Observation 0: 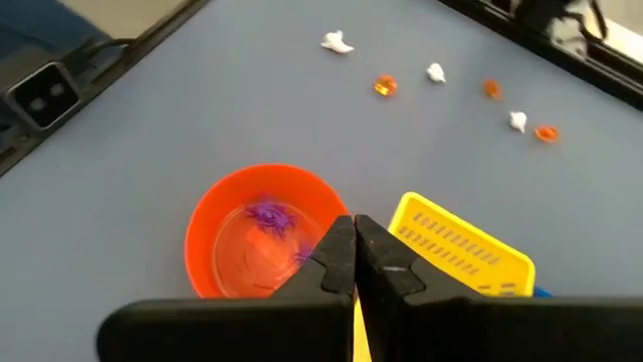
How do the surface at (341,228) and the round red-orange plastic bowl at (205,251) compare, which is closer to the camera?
the surface at (341,228)
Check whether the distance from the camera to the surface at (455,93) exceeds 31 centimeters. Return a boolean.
true
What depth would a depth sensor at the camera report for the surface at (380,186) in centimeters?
approx. 31.4 centimeters
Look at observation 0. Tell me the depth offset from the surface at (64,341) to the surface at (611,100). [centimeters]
approx. 24.6 centimeters
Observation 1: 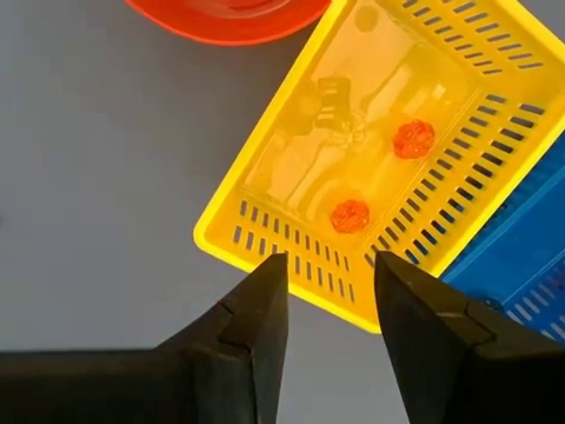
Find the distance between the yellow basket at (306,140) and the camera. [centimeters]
approx. 21.0 centimeters
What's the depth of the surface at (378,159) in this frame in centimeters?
approx. 21.7 centimeters
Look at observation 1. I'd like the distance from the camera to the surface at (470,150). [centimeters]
approx. 19.6 centimeters
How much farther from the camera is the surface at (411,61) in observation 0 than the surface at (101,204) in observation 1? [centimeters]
18.4 centimeters
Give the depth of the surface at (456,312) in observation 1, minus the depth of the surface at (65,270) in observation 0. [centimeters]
-15.9 centimeters
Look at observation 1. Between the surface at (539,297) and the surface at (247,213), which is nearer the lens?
the surface at (247,213)
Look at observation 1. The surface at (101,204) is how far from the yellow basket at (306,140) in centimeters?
approx. 12.1 centimeters
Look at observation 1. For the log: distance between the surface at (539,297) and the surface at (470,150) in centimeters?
approx. 12.7 centimeters
